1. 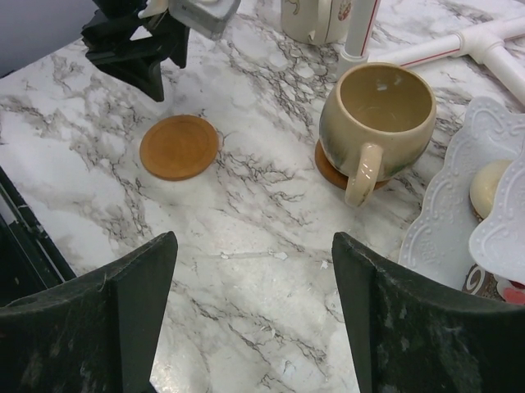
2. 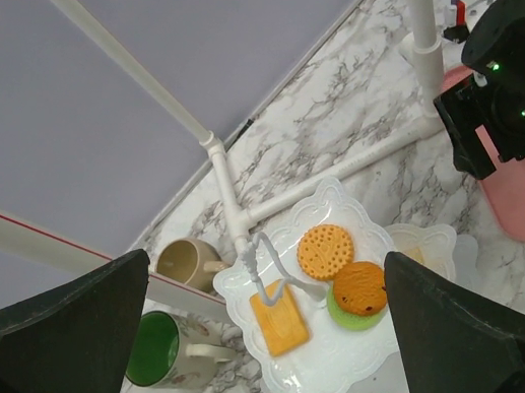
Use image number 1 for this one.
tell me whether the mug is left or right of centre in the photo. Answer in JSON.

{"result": "right"}

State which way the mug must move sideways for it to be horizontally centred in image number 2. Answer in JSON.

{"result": "right"}

